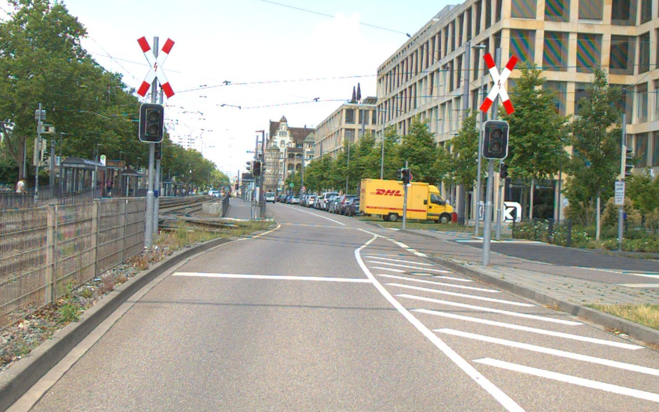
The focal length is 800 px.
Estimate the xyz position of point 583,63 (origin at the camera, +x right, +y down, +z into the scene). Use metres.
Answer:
(19.96, -10.70, 64.18)

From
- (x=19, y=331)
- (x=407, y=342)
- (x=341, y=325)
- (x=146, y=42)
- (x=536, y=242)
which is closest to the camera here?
(x=19, y=331)

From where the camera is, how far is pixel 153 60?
1707 centimetres

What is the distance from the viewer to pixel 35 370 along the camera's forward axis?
6057 mm

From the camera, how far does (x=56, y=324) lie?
26.6 ft

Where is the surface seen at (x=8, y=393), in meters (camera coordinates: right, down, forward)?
(-2.17, 1.21, 5.34)

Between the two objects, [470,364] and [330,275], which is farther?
[330,275]

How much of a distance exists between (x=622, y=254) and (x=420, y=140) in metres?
37.4

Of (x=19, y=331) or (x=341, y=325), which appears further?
(x=341, y=325)

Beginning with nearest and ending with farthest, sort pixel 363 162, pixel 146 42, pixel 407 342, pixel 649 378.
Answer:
pixel 649 378
pixel 407 342
pixel 146 42
pixel 363 162

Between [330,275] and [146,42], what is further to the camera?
[146,42]

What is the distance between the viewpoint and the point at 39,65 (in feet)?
246

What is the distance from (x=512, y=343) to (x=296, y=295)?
4059mm

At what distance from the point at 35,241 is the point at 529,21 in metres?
60.9

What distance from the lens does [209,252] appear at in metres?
18.7

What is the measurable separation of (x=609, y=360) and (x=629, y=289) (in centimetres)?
584

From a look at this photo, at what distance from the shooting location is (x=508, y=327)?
946 centimetres

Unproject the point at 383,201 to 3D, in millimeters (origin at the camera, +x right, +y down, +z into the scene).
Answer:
(3792, -303, 56688)

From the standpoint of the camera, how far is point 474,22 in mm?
72055

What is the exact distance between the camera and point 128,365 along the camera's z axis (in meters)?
6.79

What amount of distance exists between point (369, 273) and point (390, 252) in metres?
6.29

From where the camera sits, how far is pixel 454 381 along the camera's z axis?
659 cm

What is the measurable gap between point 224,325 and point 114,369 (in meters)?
2.47
